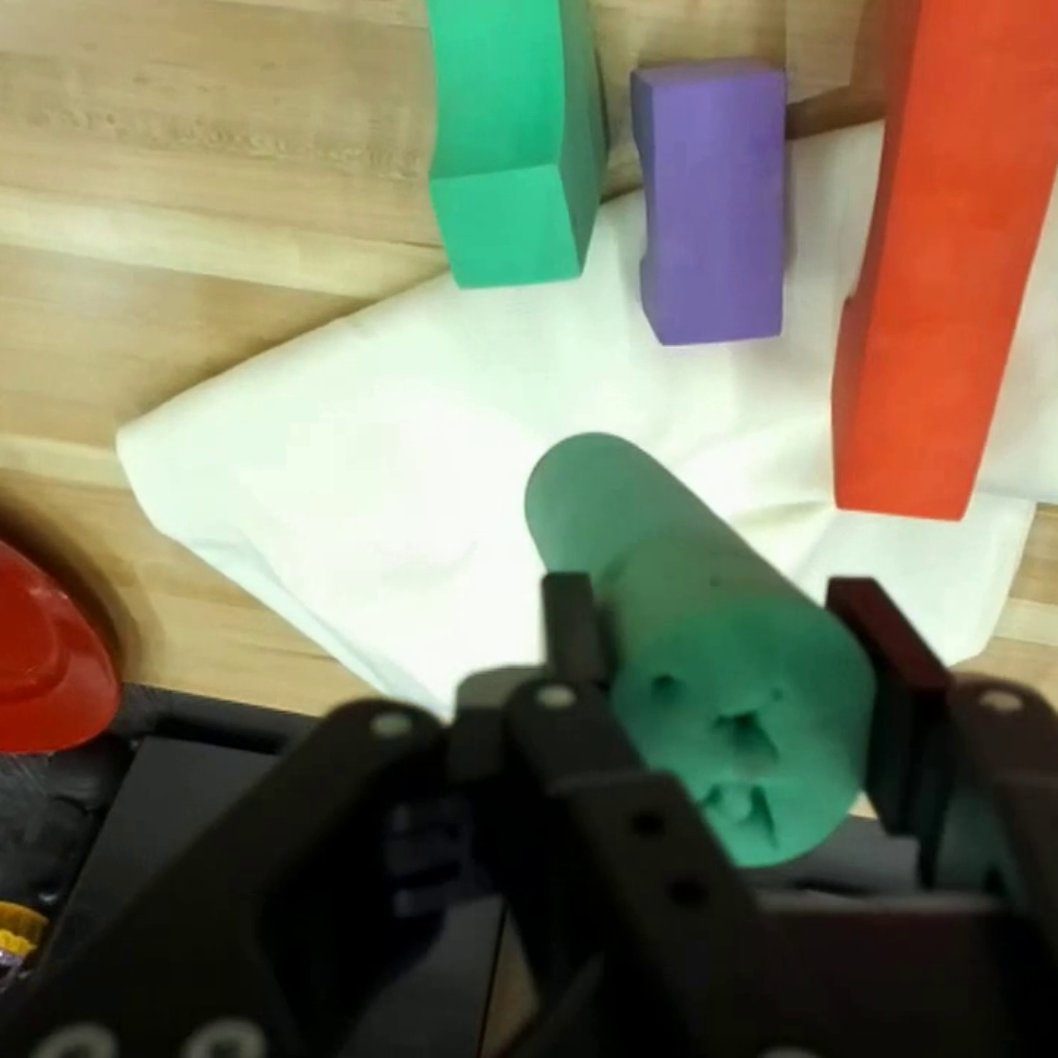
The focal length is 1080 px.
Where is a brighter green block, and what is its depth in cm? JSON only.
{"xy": [515, 160], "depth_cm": 28.4}
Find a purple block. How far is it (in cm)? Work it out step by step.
Pixel: (714, 204)
Endpoints: (707, 63), (721, 342)
Apparent span = √((721 - 707)² + (342 - 63)²) = 279 px
True span ≈ 7.7 cm
Distance = focal length × true span / apparent span = 1080 × 7.7 / 279 = 29.8 cm
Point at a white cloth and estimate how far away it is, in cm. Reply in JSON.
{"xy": [344, 469], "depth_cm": 43.0}
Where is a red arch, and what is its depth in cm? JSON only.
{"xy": [948, 293], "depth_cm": 26.7}
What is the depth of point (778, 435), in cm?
38.9
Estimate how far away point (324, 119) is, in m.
0.364
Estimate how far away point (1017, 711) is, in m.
0.124
